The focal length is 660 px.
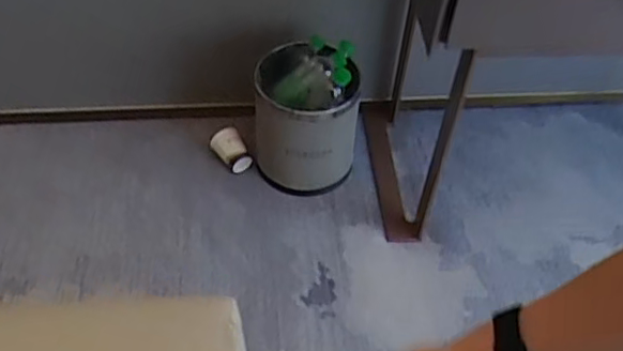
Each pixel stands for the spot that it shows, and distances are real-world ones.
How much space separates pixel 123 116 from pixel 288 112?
0.554 meters

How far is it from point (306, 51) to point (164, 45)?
1.054 ft

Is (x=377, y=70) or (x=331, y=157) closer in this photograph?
(x=331, y=157)

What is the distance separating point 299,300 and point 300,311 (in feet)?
0.088

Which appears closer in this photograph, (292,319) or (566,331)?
(566,331)

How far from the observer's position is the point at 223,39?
1.466 meters

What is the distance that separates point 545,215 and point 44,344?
1.163 meters

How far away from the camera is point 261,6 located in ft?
4.457

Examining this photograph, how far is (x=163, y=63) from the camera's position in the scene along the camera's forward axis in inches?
60.56

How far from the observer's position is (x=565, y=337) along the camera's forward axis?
0.549 meters

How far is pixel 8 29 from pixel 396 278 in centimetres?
102.0

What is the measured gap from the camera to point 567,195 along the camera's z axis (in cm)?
159.3

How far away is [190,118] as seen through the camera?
1.717 metres

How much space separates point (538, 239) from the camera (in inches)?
58.56

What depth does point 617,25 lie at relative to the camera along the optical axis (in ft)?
3.316

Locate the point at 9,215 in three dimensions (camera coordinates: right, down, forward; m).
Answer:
(-0.680, 0.090, 1.475)

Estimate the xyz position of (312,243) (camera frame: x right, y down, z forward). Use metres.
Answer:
(0.001, 0.151, 1.460)

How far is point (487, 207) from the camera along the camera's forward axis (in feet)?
5.011

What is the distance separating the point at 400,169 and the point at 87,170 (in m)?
0.763

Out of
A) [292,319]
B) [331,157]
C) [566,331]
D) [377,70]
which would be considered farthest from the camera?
[377,70]

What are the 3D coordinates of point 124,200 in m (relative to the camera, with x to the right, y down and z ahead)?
(-0.423, 0.057, 1.483)

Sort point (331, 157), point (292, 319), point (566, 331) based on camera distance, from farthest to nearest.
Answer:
point (331, 157) → point (292, 319) → point (566, 331)
